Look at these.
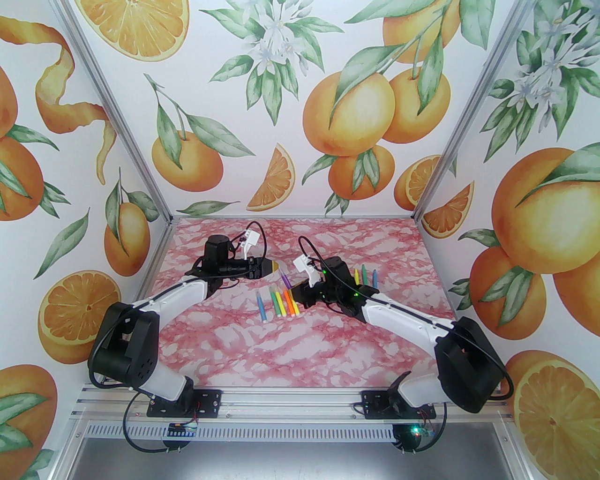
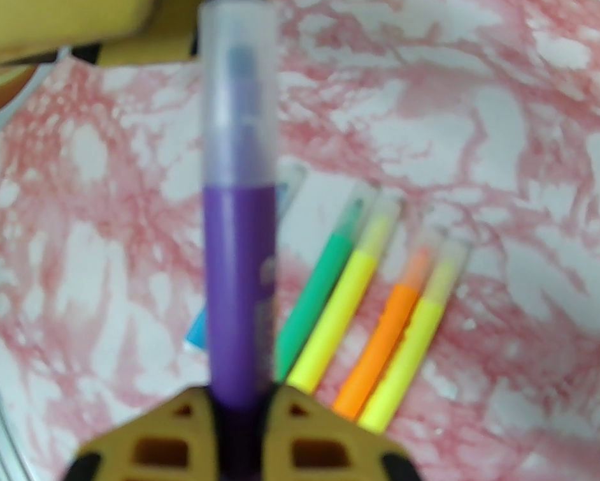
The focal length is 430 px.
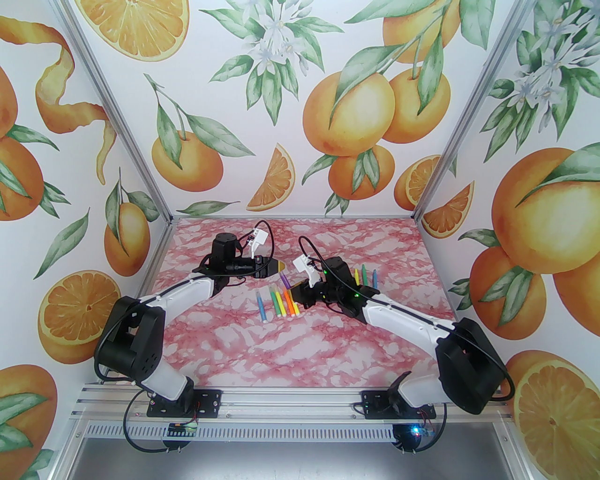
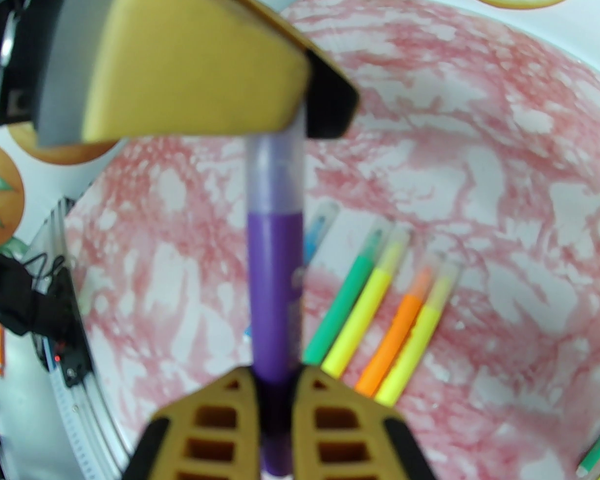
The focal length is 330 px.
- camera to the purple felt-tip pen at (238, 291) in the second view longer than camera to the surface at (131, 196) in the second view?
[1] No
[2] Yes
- [1] No
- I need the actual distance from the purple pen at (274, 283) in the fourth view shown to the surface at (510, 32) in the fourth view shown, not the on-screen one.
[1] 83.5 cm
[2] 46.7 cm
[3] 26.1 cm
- [2] 46.7 cm
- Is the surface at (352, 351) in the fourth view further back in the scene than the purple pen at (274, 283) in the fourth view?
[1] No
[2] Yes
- [2] Yes
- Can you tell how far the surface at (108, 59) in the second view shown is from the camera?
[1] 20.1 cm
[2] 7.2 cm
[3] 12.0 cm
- [3] 12.0 cm
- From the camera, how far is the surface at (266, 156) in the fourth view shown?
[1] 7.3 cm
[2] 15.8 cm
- [1] 7.3 cm
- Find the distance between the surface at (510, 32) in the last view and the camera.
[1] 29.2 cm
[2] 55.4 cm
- [1] 29.2 cm
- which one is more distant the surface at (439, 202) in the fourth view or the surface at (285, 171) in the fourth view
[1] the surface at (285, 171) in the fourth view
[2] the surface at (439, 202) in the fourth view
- [2] the surface at (439, 202) in the fourth view
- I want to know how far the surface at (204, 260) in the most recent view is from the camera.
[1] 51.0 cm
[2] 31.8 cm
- [2] 31.8 cm
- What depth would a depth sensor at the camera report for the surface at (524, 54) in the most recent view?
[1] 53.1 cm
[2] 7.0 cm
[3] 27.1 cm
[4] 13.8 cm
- [3] 27.1 cm
